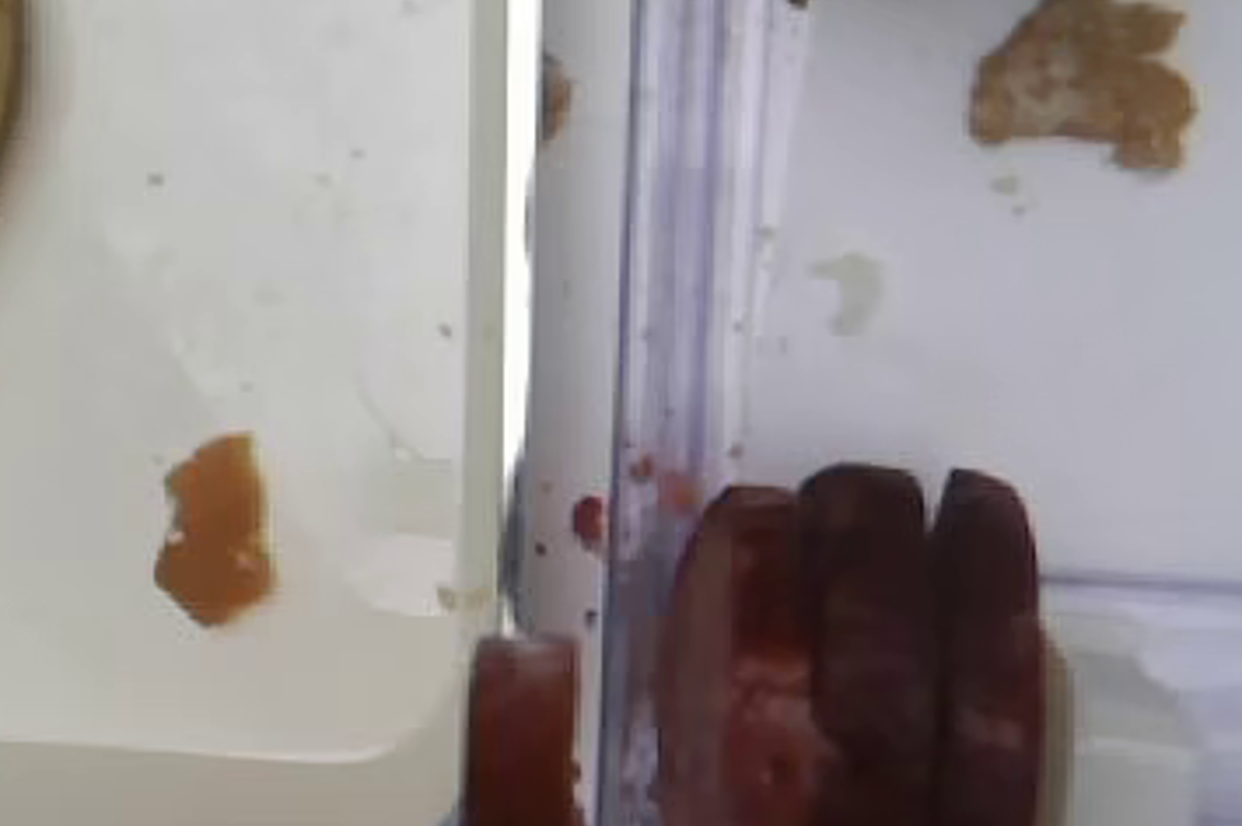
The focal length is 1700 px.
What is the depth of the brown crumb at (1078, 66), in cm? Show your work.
Physical size ≈ 2.3 cm
Opposite edges: (991, 52), (1187, 85)
Size in pixels = √((1187 - 991)² + (85 - 52)²) = 199 px
Distance from the camera = focal length · physical size / size in pixels = 1700 · 2.3 / 199 = 19.6 cm
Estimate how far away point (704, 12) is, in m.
0.212
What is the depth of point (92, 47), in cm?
22.0
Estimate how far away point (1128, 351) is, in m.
0.213
